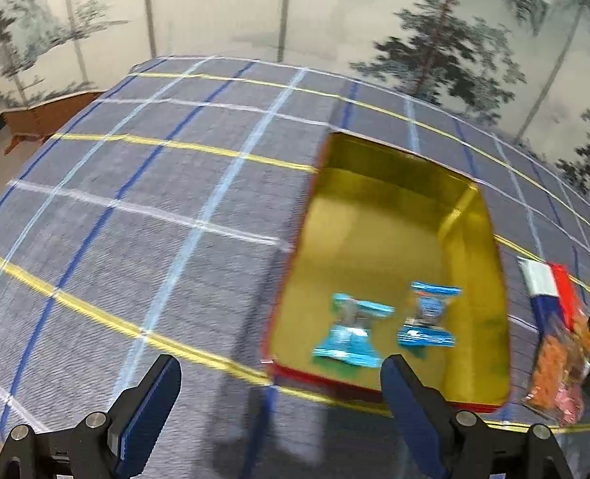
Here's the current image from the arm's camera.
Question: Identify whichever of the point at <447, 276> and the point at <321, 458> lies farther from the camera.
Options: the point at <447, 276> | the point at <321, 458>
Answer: the point at <447, 276>

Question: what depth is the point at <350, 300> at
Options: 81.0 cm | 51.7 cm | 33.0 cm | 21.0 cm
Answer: 21.0 cm

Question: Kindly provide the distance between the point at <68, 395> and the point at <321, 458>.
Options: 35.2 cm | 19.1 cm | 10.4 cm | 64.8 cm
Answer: 19.1 cm

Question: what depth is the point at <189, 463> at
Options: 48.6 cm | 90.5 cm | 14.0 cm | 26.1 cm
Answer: 14.0 cm

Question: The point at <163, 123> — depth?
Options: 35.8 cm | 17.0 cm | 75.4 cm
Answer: 35.8 cm

